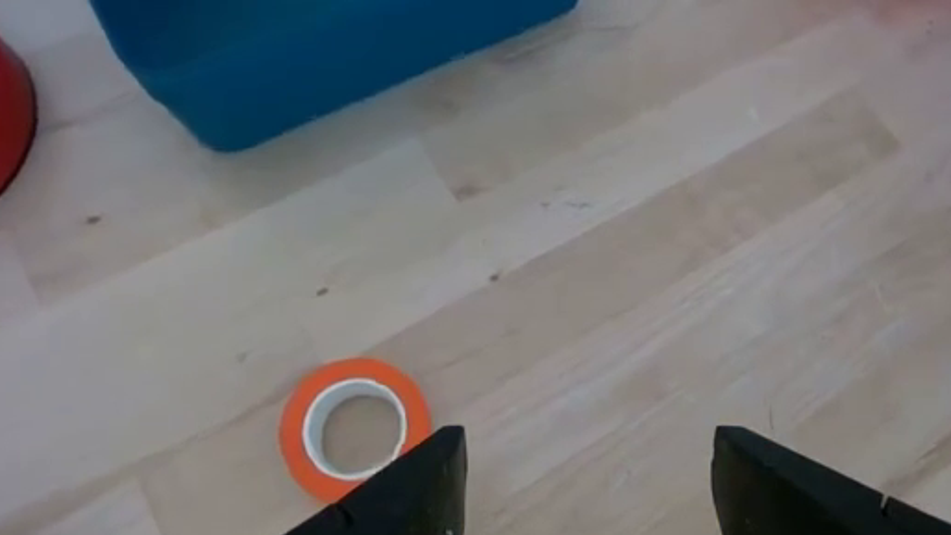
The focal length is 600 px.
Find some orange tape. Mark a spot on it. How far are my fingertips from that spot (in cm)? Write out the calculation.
Where the fingertips would meet: at (584, 444), depth ~ 11.0 cm
Orange tape: at (352, 378), depth ~ 25.5 cm
Ahead = object depth - fingertip depth = 25.5 - 11.0 = 14.5 cm
Right of the fingertips ~ -8.5 cm
Down from the fingertips ~ -0.2 cm
Distance = sqrt(ahead**2 + right**2 + down**2) = sqrt(14.5**2 + (-8.5)**2 + (-0.2)**2) = 16.8 cm
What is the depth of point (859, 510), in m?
0.072
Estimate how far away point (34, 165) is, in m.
0.294
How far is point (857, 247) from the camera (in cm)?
33.0
